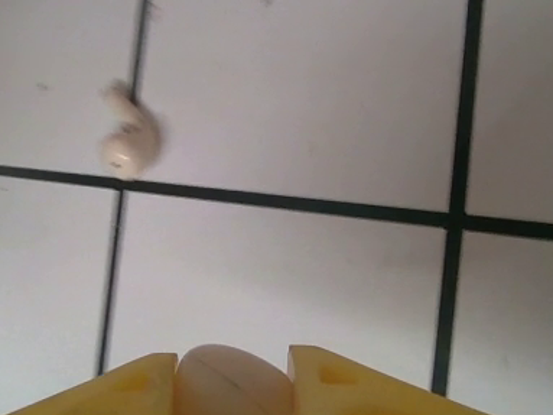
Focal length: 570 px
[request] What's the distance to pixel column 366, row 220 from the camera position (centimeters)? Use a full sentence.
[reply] The estimated depth of pixel column 366, row 220 from the camera is 14.8 cm.
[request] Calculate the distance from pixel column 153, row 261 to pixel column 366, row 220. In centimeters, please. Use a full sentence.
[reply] The distance separating pixel column 153, row 261 and pixel column 366, row 220 is roughly 6.6 cm.
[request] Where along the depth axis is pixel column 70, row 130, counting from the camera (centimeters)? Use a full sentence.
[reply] The photo places pixel column 70, row 130 at a depth of 18.9 cm.
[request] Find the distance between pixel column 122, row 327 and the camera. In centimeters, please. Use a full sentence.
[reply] Looking through the camera, pixel column 122, row 327 is about 17.7 cm away.
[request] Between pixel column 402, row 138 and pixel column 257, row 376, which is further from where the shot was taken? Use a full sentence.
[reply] For pixel column 257, row 376 versus pixel column 402, row 138, the deeper object is pixel column 402, row 138.
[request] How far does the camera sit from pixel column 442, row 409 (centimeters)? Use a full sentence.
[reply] Pixel column 442, row 409 lies at roughly 7.3 cm from the camera.
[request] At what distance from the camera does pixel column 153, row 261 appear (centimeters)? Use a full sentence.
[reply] The depth of pixel column 153, row 261 is 17.3 cm.
